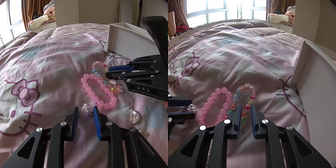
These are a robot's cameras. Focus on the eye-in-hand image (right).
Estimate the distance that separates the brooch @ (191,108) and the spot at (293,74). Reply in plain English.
Close to 20.1 cm.
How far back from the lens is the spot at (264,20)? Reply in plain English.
Depth: 134.9 cm.
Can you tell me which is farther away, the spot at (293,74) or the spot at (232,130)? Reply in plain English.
The spot at (293,74) is the more distant one.
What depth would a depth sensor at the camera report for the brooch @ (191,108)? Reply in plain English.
Around 11.0 cm.
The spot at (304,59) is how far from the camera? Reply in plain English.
10.2 cm.
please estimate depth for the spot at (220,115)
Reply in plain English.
Depth: 11.6 cm.
